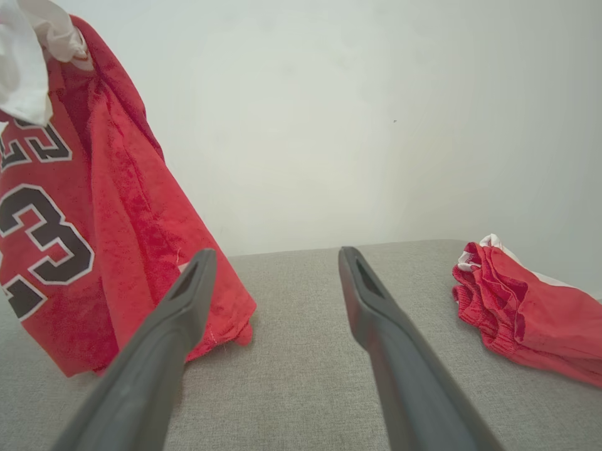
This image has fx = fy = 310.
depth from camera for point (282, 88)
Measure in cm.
60.0
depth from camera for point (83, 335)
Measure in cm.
23.4
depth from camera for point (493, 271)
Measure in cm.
31.4
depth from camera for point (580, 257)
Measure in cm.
72.4
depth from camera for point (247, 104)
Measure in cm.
60.5
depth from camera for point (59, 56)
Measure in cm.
20.2
